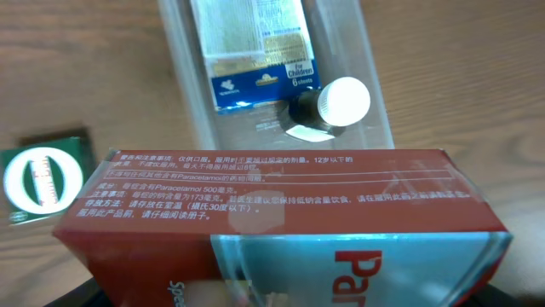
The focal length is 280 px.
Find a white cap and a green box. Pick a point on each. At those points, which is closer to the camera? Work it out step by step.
White cap: pixel (345, 97), depth ≈ 17.7 cm
Green box: pixel (48, 167), depth ≈ 22.9 cm
Comparison: 17.7 < 22.9
Closer: white cap
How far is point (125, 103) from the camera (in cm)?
26.3
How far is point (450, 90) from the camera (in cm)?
31.1
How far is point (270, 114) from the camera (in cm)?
28.0
